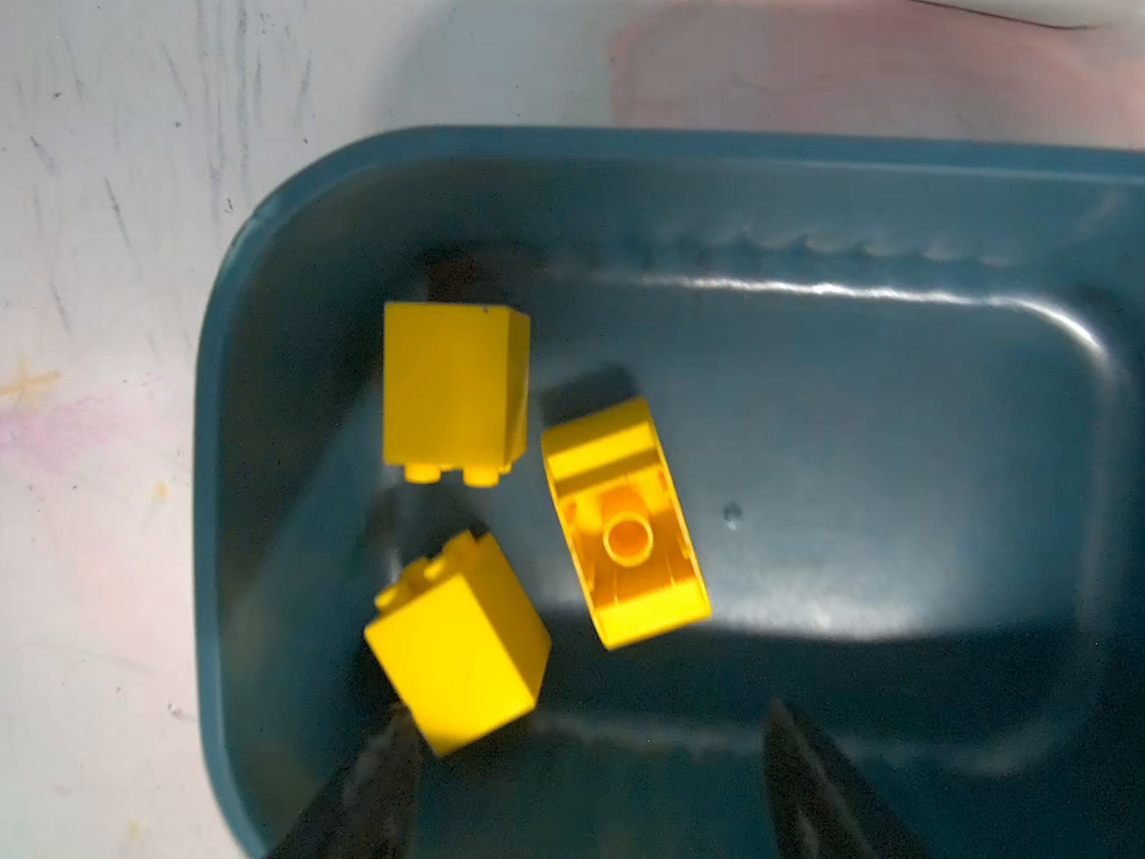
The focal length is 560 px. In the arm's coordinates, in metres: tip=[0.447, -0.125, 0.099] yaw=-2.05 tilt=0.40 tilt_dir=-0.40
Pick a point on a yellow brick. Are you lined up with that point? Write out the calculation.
Yellow brick: at (457, 635)
Going straight down, the gripper lands at: (594, 579)
Error right in the image: about -0.036 m
Error up in the image: about -0.012 m
Image right, in the arm's axes = (cos(yaw), sin(yaw)) = (cos(-2.05), sin(-2.05)) = (-0.461, -0.887)
Image up, in the arm's axes = (-sin(yaw), cos(yaw)) = (0.887, -0.461)
Move = error right * image right + error up * image up = -0.036 * (-0.461, -0.887) + (-0.012) * (0.887, -0.461) = (0.006, 0.037) m
Target = tip + move = (0.447, -0.125) + (0.006, 0.037) = (0.453, -0.088) m
Length of the move = sqrt(0.006^2 + 0.037^2) = 0.037 m
Lined up (within 0.02 m)? 0.037 >= 0.02, so no
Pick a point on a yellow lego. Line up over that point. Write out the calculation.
Yellow lego: at (607, 471)
Going straight down, the gripper lands at: (594, 579)
Error right in the image: about 0.003 m
Error up in the image: about 0.027 m
Image right, in the arm's axes = (cos(yaw), sin(yaw)) = (cos(-2.05), sin(-2.05)) = (-0.461, -0.887)
Image up, in the arm's axes = (-sin(yaw), cos(yaw)) = (0.887, -0.461)
Move = error right * image right + error up * image up = 0.003 * (-0.461, -0.887) + 0.027 * (0.887, -0.461) = (0.023, -0.015) m
Target = tip + move = (0.447, -0.125) + (0.023, -0.015) = (0.470, -0.140) m
Length of the move = sqrt(0.023^2 + (-0.015)^2) = 0.027 m
Lined up to begin with (within 0.02 m)? 0.027 >= 0.02, so no
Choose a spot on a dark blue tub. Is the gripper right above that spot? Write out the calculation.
Dark blue tub: at (1023, 388)
Going straight down, the gripper lands at: (594, 579)
Error right in the image: about 0.125 m
Error up in the image: about 0.048 m
Image right, in the arm's axes = (cos(yaw), sin(yaw)) = (cos(-2.05), sin(-2.05)) = (-0.461, -0.887)
Image up, in the arm's axes = (-sin(yaw), cos(yaw)) = (0.887, -0.461)
Move = error right * image right + error up * image up = 0.125 * (-0.461, -0.887) + 0.048 * (0.887, -0.461) = (-0.015, -0.133) m
Target = tip + move = (0.447, -0.125) + (-0.015, -0.133) = (0.432, -0.258) m
Length of the move = sqrt((-0.015)^2 + (-0.133)^2) = 0.134 m
Lined up (within 0.02 m)? 0.134 >= 0.02, so no
